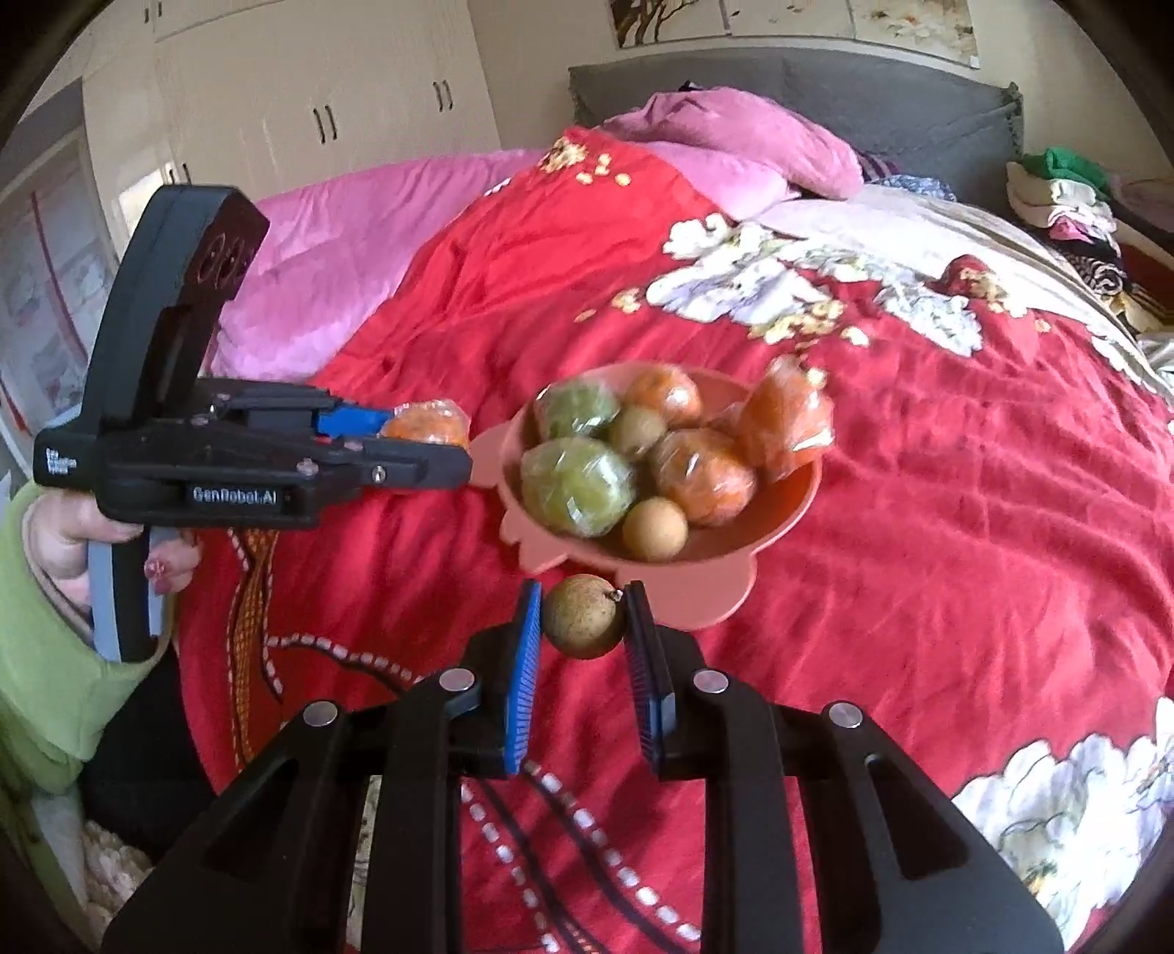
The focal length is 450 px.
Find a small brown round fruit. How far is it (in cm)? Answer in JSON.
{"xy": [580, 610], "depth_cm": 10.9}
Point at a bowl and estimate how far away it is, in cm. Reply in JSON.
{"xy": [695, 591], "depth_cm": 14.0}
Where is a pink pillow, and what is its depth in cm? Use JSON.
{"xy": [727, 120], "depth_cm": 63.4}
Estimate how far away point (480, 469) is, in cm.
21.7
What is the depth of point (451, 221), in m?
0.39
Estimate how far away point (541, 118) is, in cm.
195.0
